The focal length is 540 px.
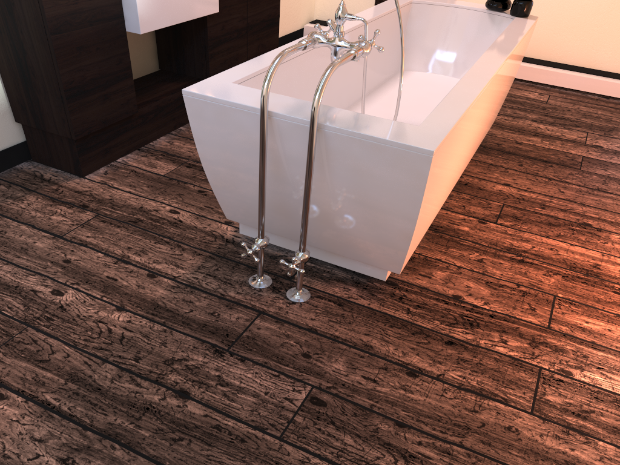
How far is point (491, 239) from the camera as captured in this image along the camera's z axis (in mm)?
2314

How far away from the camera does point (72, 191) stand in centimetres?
240

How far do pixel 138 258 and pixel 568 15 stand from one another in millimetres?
3745

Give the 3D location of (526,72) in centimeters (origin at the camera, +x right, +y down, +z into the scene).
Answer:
(168, -140, 415)

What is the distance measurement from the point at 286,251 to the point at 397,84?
1413 mm

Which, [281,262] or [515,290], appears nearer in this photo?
[281,262]

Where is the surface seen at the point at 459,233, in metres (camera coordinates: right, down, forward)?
(0.65, -0.09, 2.34)

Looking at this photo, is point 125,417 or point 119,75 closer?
point 125,417

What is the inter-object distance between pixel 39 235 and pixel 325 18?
3.65 m

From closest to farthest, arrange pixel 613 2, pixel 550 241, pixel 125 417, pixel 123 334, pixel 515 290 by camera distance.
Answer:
1. pixel 125 417
2. pixel 123 334
3. pixel 515 290
4. pixel 550 241
5. pixel 613 2

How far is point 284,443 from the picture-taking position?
4.76 feet

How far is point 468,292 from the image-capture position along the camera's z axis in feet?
6.59

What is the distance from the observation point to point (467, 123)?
71.0 inches

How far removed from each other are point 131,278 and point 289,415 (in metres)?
0.81

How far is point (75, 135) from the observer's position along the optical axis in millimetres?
2357

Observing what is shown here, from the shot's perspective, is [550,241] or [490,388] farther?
[550,241]

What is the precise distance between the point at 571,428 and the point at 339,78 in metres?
1.75

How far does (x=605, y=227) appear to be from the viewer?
246 centimetres

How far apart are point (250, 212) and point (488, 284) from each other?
95 centimetres

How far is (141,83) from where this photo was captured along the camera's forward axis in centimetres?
301

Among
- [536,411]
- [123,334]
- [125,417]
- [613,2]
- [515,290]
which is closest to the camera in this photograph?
[125,417]

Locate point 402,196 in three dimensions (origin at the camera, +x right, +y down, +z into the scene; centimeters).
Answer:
(27, -17, 156)

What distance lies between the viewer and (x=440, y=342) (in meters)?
1.79
